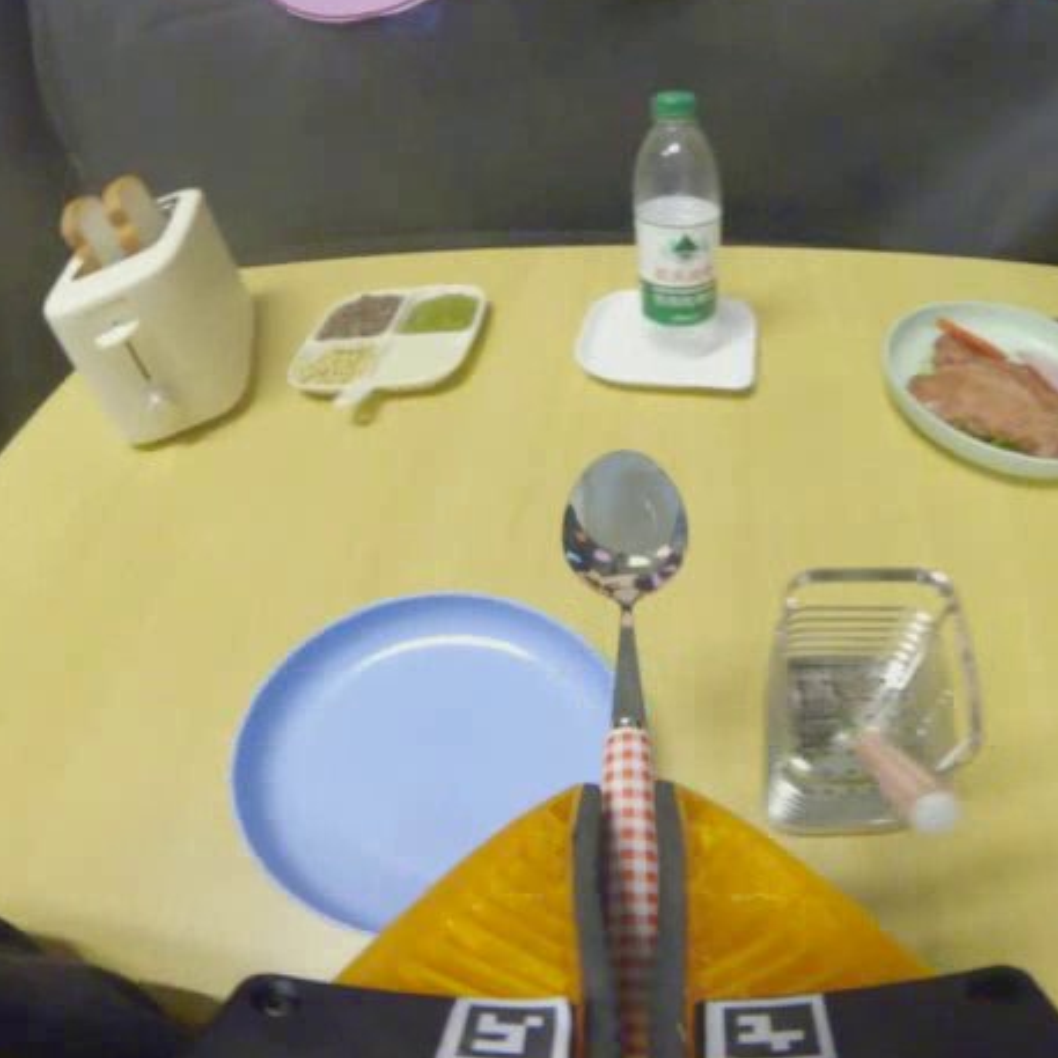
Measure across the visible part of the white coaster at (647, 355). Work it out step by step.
Real span: about 14.4 cm
Opposite edges: (580, 335), (755, 344)
Apparent span = sqrt((755 - 580)^2 + (344 - 335)^2) = 175 px
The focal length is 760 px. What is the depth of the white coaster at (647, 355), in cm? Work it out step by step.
Distance = focal length * real span / apparent span = 760 * 14.4 / 175 = 62.5 cm
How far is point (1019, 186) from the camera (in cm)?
67.7
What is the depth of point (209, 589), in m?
0.44
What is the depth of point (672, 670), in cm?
39.0
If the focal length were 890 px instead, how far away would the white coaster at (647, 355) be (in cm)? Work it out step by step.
Distance = focal length * real span / apparent span = 890 * 14.4 / 175 = 73.2 cm
